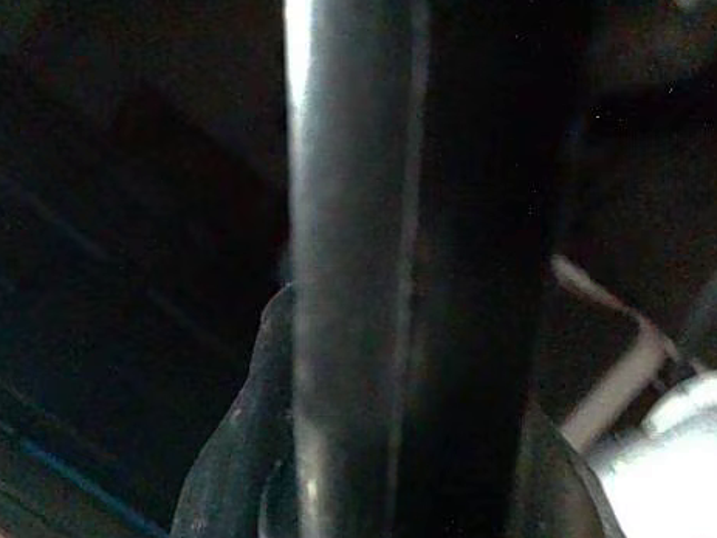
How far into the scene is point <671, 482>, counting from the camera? Approximately 23 centimeters.
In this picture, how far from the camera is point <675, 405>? Point <675, 405> sits about 26 centimeters away.
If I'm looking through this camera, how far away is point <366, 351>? About 6 centimeters from the camera.
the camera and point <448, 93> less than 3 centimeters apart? Nope.
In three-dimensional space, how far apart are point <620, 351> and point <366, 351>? Close to 96 centimeters.
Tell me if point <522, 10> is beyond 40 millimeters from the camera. Yep.
